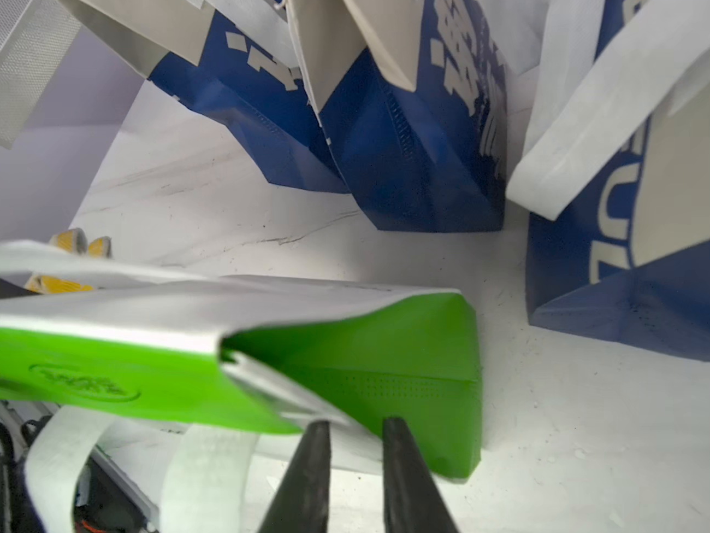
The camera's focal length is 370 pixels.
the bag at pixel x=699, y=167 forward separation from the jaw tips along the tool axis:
2.3 cm
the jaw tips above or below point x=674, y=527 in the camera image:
Above
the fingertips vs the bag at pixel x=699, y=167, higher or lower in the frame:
Lower
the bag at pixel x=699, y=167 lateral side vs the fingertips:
Right
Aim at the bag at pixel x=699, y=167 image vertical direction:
Up
